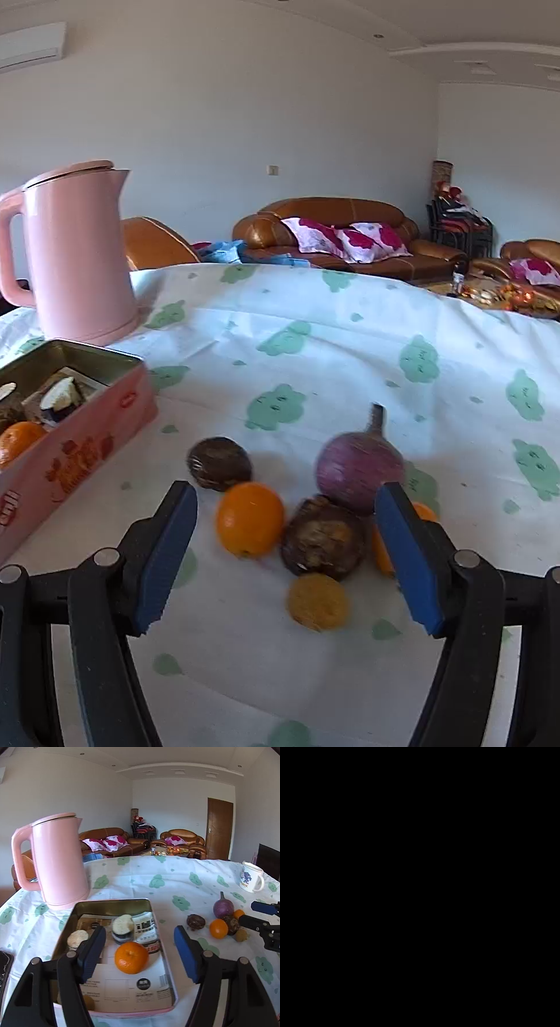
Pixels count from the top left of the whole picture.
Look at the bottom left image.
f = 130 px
Is the tabletop at x=164, y=880 less than 900 millimetres from the camera? Return a boolean. true
What is the distance between the camera and the orange at x=131, y=957 (millimetres)? A rough figure will do. Spell it out. one hundred forty-eight millimetres
Would you say the spot at pixel x=202, y=903 or the tin at x=110, y=901 is farther from the camera? the spot at pixel x=202, y=903
Is the spot at pixel x=189, y=924 or the spot at pixel x=90, y=874 the nearer one? the spot at pixel x=189, y=924
Using depth, how far is the tin at x=110, y=901 from the kettle at x=56, y=863 (millimetres)? A rough figure will do. Spell it out. one hundred fifty-seven millimetres
What depth would a depth sensor at the camera report for the spot at pixel x=206, y=893 (millimetres)? A rough figure will do. Spell it out. three hundred fifty-nine millimetres
What's the distance between the spot at pixel x=98, y=855 and the tabletop at x=164, y=880 (millimetres)? A rough figure will do. Spell it out. one thousand three hundred twenty-one millimetres
Judging from the image, how far is the spot at pixel x=202, y=903 from the spot at pixel x=140, y=806 (millimetres)? A rough figure will do. Spell it out. four thousand seven hundred forty-nine millimetres
